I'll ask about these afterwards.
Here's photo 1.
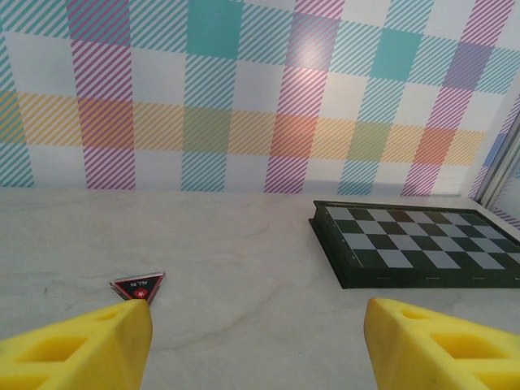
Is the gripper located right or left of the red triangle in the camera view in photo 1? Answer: right
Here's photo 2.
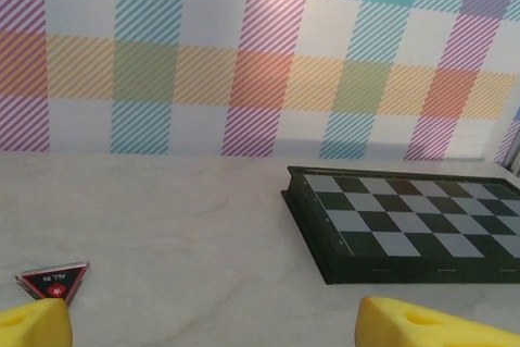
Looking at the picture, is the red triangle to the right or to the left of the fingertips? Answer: left
